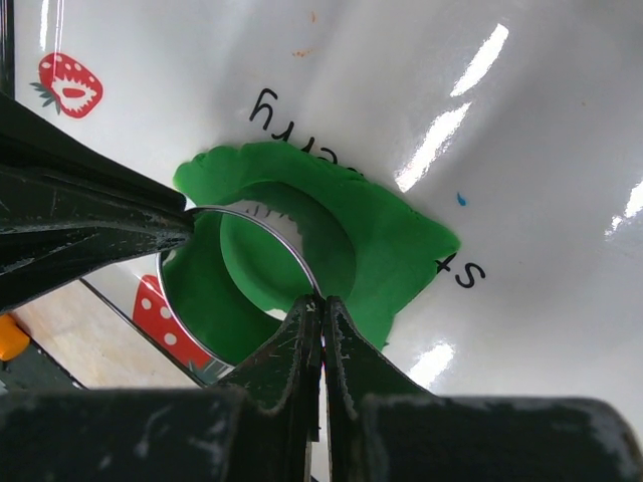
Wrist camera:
The z-distance from the camera to the point at (77, 293) is 31 cm.
From the camera's viewpoint, the closer of the point at (195, 353) and the point at (612, 242) is the point at (612, 242).
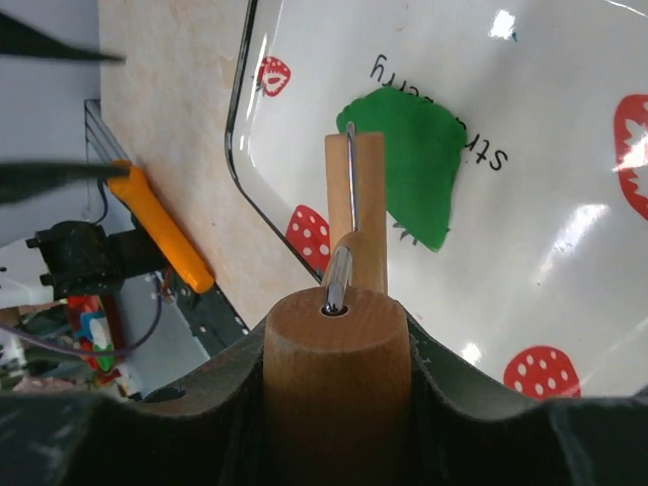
The z-distance from the camera to the point at (177, 54) is 47 cm.
From the camera's viewpoint, the closer of the point at (114, 21) and the point at (535, 147) is the point at (535, 147).
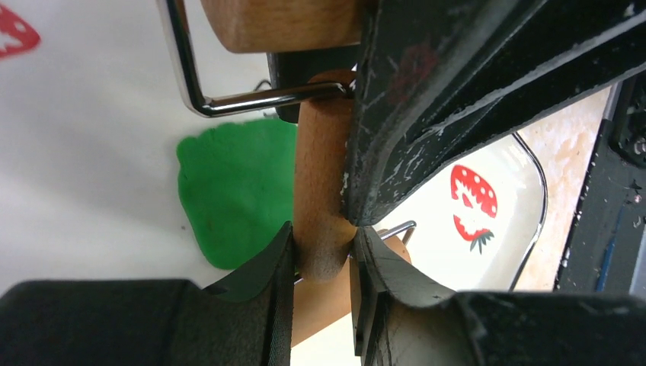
The z-distance from the camera to the point at (183, 118) is 15 cm.
From the camera's viewpoint, the closer of the point at (267, 129) and the point at (564, 20) is the point at (564, 20).
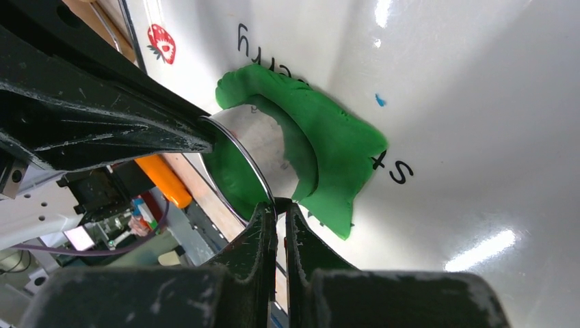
The z-distance from the camera to the point at (555, 63) is 6 cm.
From the camera's viewpoint, the closer of the point at (551, 247) and the point at (240, 86) is the point at (551, 247).
